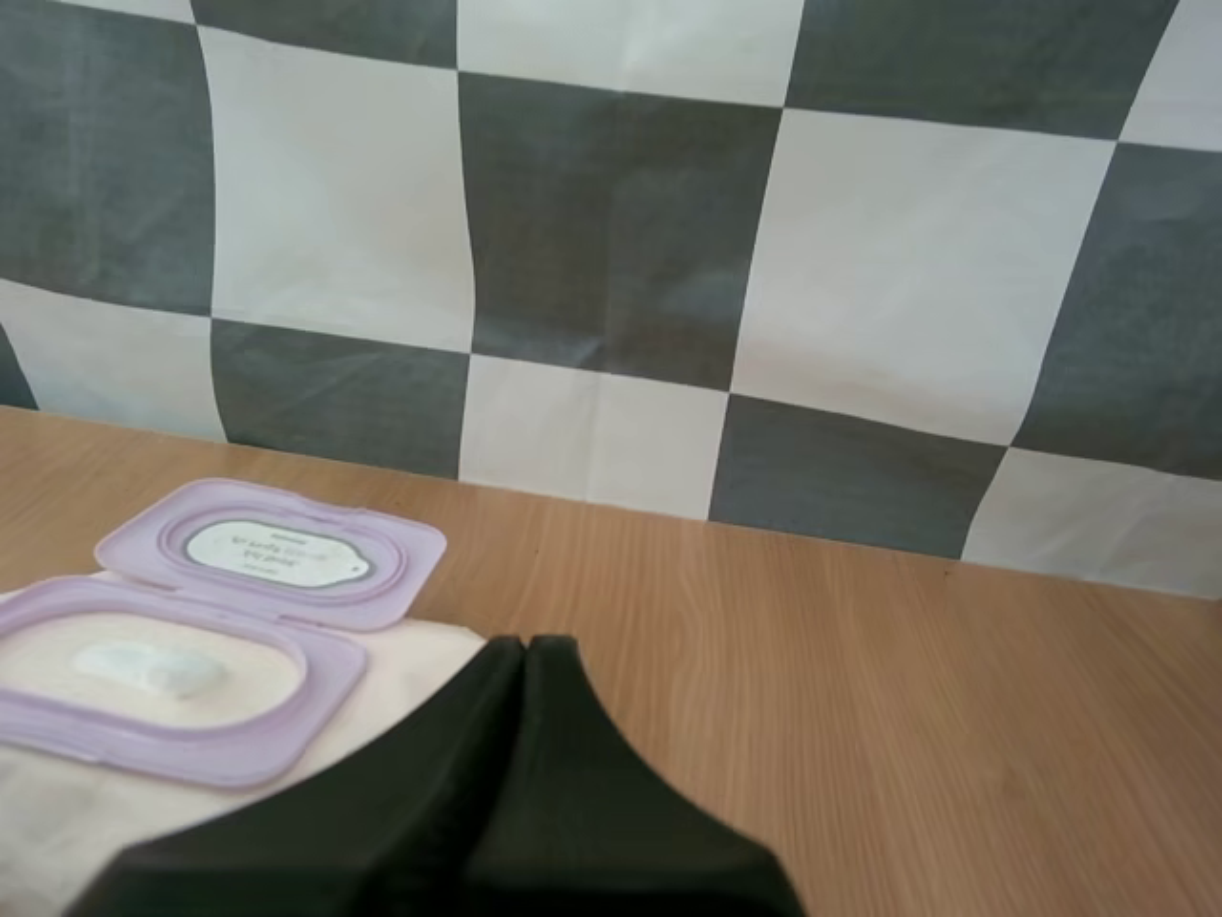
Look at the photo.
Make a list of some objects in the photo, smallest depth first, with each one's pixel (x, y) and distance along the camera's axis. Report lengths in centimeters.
wet wipes pack: [216, 656], 21.3 cm
checkered cloth: [942, 277], 37.1 cm

